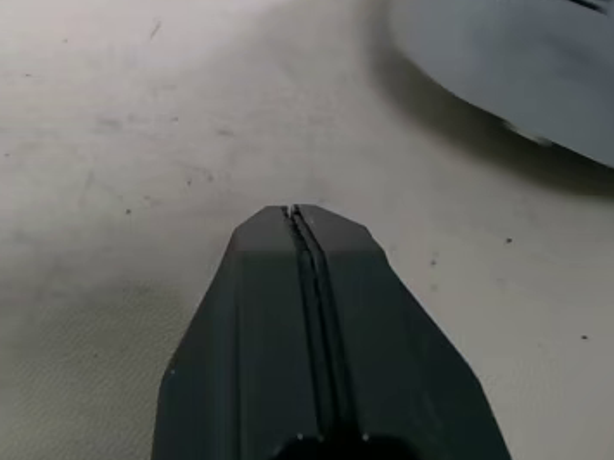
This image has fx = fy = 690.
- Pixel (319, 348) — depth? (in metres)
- 0.07 m
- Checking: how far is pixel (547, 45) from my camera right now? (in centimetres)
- 12 cm
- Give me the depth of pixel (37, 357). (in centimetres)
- 11 cm
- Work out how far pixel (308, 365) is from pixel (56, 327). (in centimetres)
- 6 cm
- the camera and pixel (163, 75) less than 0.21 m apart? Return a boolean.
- True
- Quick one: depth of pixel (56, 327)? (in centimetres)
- 11 cm
